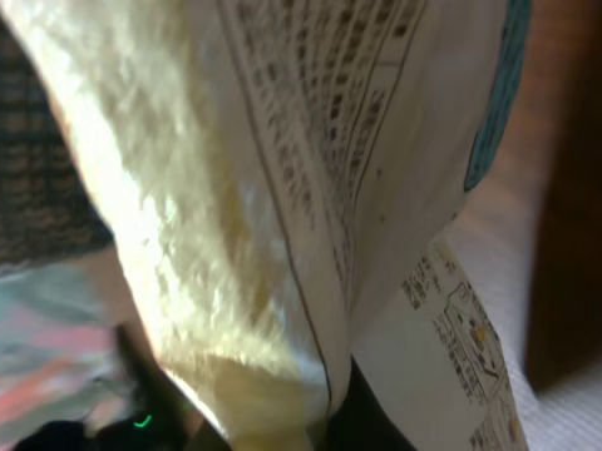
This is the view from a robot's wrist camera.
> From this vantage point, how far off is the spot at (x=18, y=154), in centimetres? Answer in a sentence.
Along the camera's viewing axis, the spot at (x=18, y=154) is 40.3 centimetres out.
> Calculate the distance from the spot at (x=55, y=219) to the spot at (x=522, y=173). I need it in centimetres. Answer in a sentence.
A straight line from the spot at (x=55, y=219) to the spot at (x=522, y=173) would be 48.0 centimetres long.
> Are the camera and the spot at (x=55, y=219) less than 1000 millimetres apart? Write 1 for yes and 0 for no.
1
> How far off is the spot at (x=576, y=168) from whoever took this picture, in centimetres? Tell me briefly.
The spot at (x=576, y=168) sits 15.6 centimetres from the camera.
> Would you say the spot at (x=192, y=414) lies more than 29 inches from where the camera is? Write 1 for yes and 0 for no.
0
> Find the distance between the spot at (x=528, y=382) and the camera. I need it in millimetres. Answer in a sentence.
The spot at (x=528, y=382) lies at roughly 177 millimetres from the camera.
